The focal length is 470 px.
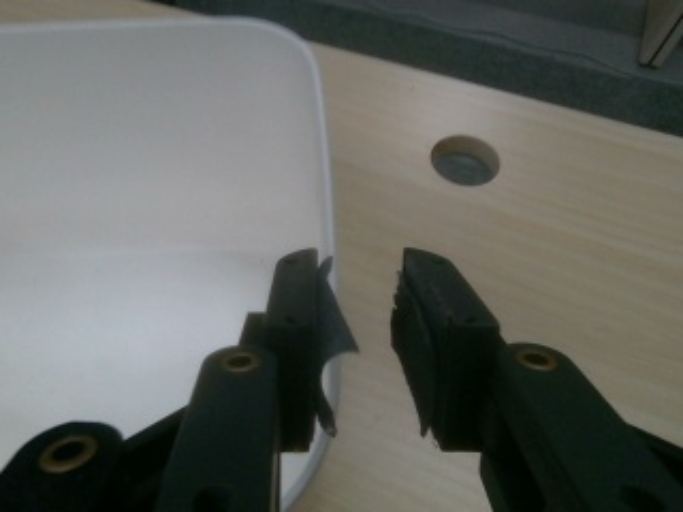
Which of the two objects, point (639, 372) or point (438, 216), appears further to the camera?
point (438, 216)

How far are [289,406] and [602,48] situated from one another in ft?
5.400

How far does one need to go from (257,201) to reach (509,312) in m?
0.161

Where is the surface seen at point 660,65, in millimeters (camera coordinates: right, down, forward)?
(898, -539, 1347)

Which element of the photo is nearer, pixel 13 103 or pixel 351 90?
pixel 13 103

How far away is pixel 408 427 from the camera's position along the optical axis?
9.60 inches

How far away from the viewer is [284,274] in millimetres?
92

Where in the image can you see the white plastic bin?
(321,139)

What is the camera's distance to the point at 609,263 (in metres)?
0.298

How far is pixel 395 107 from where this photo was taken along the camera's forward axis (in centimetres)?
36.7

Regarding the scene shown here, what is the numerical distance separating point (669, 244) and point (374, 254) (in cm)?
18.8

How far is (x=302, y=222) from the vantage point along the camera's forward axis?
26.9cm

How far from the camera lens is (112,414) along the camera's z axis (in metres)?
0.235

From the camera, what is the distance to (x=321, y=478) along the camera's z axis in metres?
0.230

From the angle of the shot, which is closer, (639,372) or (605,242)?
(639,372)

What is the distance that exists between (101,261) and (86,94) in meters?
0.109

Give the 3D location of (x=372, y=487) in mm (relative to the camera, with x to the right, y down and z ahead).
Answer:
(15, 114, 229)

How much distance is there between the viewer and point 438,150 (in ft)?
1.157
